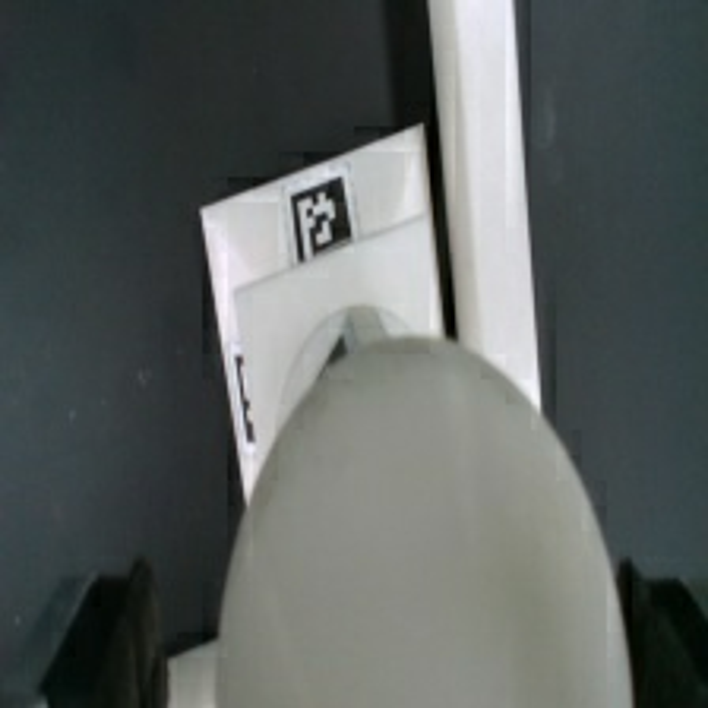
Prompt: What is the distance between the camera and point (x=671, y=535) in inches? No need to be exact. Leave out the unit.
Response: 9

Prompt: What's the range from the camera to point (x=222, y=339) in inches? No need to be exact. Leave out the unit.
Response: 8

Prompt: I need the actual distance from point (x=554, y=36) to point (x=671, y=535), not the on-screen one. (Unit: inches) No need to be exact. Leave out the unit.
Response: 6

